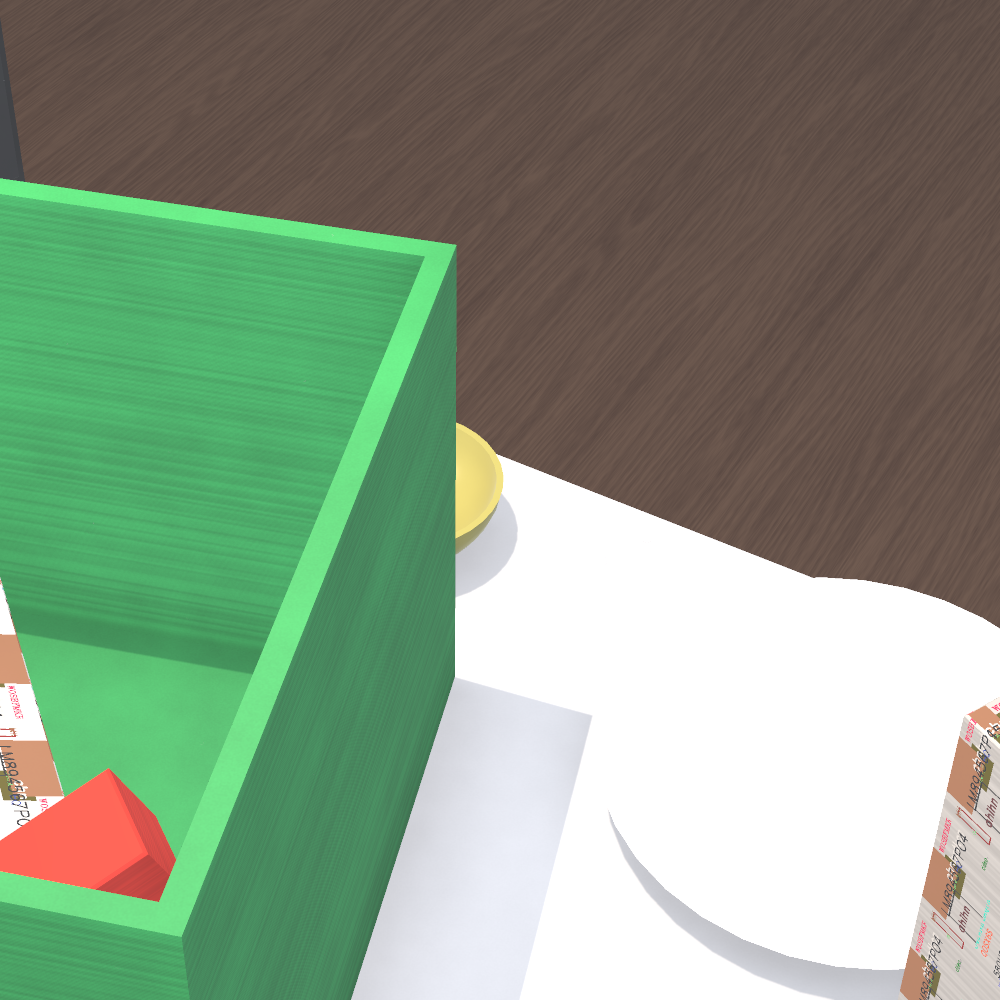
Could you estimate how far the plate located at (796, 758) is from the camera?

About 89.7 cm

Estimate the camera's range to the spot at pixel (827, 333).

About 261.0 cm

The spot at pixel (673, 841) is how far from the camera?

About 85.5 cm

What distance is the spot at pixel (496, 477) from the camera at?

About 97.5 cm

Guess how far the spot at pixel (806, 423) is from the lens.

About 249.3 cm

